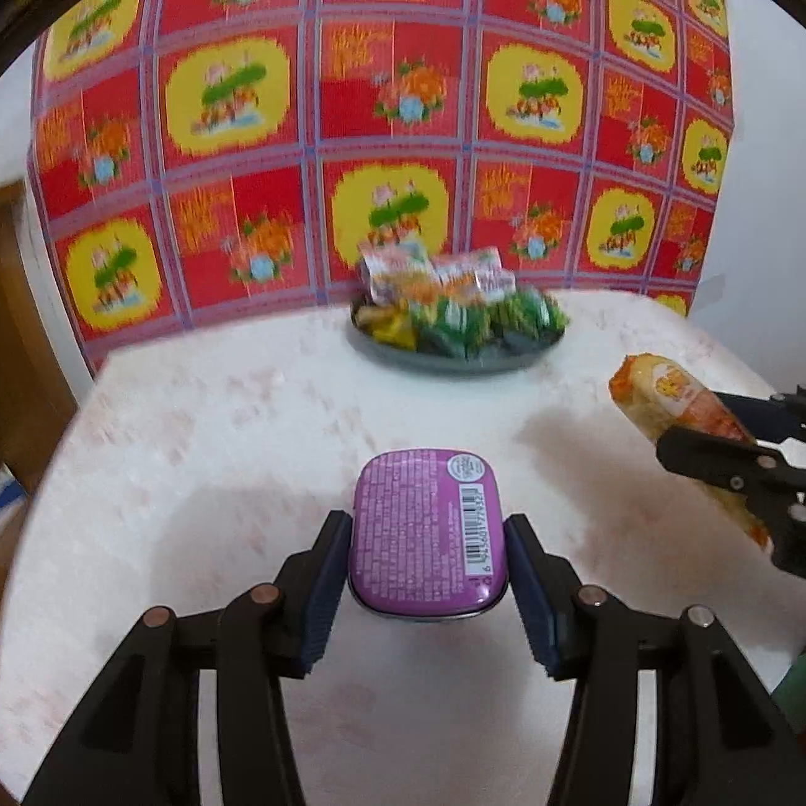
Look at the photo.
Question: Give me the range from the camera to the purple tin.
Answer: 0.105 m

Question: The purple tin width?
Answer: 0.045 m

